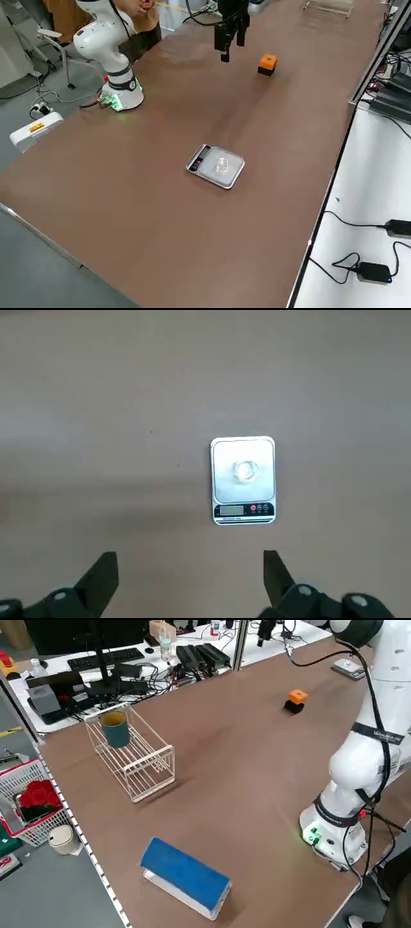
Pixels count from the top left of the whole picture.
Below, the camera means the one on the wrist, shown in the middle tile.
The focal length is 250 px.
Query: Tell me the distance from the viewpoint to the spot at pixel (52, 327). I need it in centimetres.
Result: 57 centimetres.
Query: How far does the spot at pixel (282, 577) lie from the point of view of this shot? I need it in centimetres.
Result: 11 centimetres.
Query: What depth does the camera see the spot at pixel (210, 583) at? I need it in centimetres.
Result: 60 centimetres.
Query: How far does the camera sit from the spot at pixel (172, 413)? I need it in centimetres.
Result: 58 centimetres.
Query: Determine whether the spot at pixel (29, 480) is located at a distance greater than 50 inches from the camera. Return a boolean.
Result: False
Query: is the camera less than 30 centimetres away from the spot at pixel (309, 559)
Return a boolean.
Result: False
